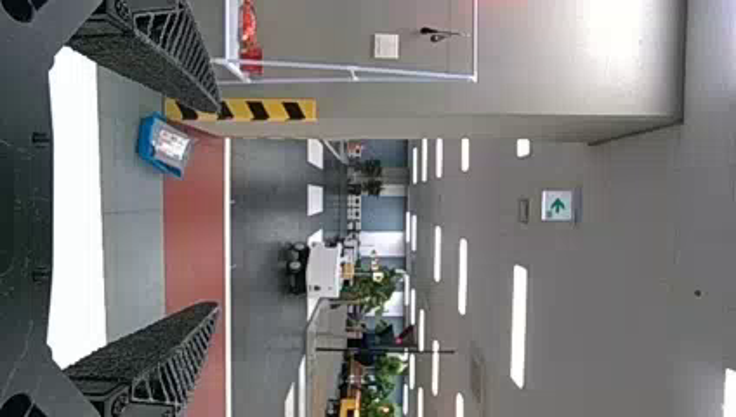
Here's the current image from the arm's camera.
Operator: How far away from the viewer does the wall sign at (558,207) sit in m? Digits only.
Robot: 2.85
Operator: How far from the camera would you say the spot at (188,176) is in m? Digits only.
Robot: 2.24
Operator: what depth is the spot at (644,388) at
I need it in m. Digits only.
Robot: 2.16
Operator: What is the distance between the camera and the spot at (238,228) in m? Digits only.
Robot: 3.14
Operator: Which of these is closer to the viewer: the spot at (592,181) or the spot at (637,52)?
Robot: spot at (637,52)
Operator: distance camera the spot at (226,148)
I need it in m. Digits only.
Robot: 2.83
